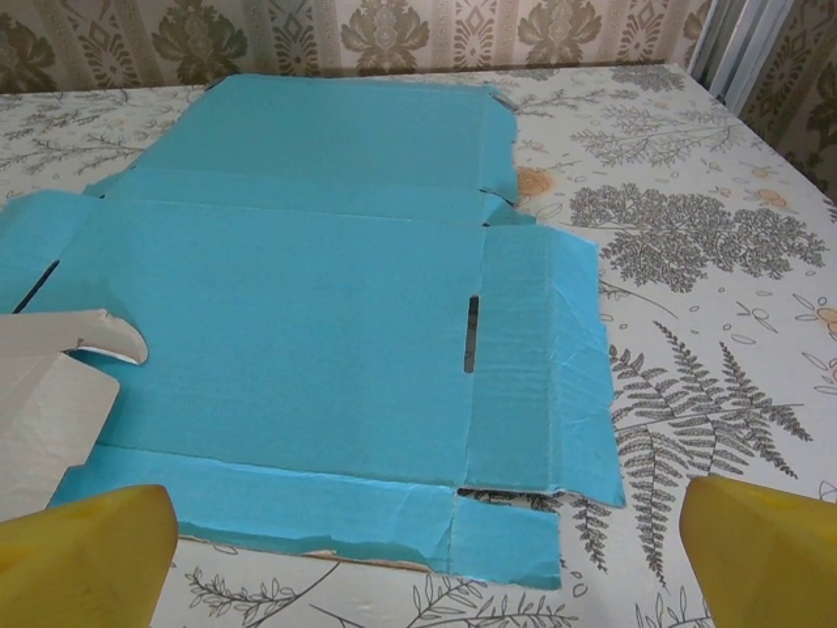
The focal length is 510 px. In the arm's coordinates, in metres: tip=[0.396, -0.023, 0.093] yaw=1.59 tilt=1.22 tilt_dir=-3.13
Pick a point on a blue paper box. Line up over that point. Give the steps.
Blue paper box: at (327, 301)
Spot straight below the gripper: (427, 622)
Error right in the image ≈ -0.039 m
Error up in the image ≈ 0.114 m
Image right, in the arm's axes = (cos(yaw), sin(yaw)) = (cos(1.59), sin(1.59)) = (-0.019, 1.000)
Image up, in the arm's axes = (-sin(yaw), cos(yaw)) = (-1.000, -0.019)
Move = error right * image right + error up * image up = -0.039 * (-0.019, 1.000) + 0.114 * (-1.000, -0.019) = (-0.113, -0.041) m
New position = tip + move = (0.396, -0.023) + (-0.113, -0.041) = (0.283, -0.064) m
Distance to move = sqrt((-0.113)^2 + (-0.041)^2) = 0.120 m
Lined up before the move (within 0.02 m)? 0.120 >= 0.02, so no
